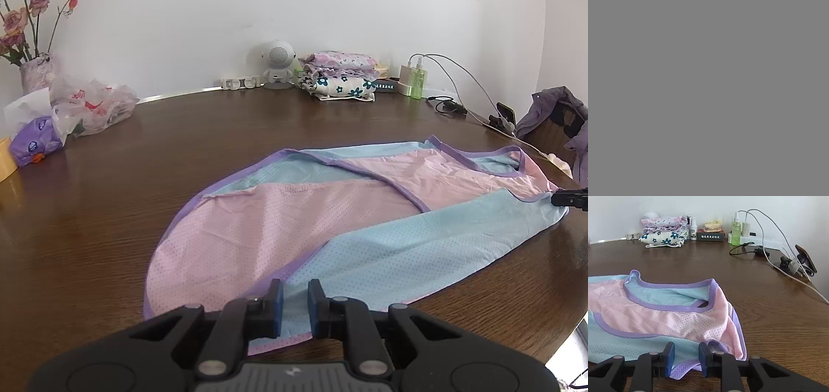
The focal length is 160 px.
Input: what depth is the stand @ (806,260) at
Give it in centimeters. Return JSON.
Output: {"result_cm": 37.6}
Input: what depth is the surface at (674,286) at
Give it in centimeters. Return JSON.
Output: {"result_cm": 27.3}
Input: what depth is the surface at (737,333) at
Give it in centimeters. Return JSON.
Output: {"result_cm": 19.1}
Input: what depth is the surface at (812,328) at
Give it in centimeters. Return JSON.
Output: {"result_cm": 20.7}
